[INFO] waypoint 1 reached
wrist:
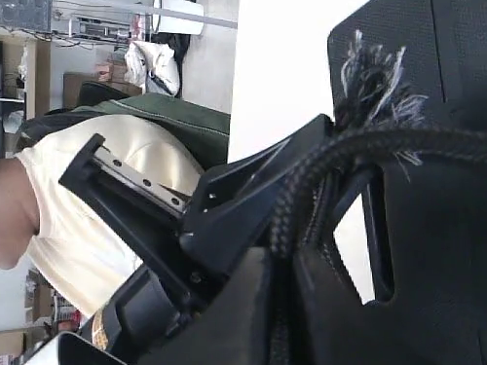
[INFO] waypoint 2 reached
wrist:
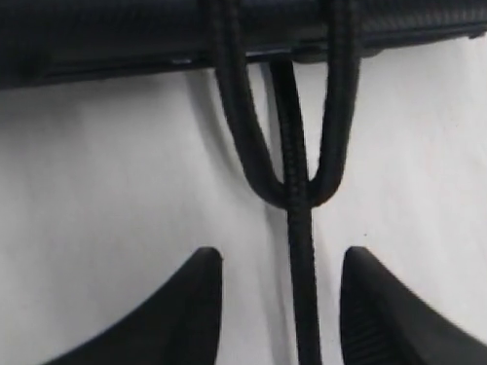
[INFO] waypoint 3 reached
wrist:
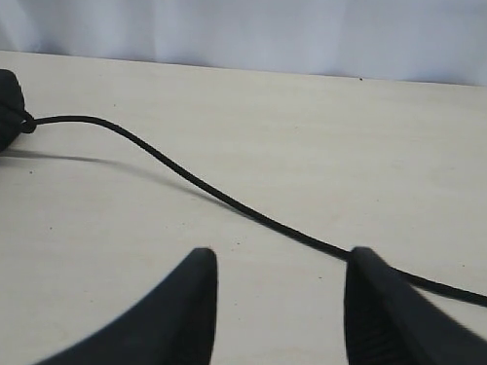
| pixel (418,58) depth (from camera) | 0.7 meters. |
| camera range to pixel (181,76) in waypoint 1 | 4.1 meters. |
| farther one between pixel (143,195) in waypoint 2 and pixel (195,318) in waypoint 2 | Pixel (143,195) in waypoint 2. |
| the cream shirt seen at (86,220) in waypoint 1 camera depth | 0.8 meters. |
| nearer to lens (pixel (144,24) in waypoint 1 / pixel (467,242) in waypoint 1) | Pixel (467,242) in waypoint 1. |
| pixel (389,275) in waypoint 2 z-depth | 0.1 meters. |
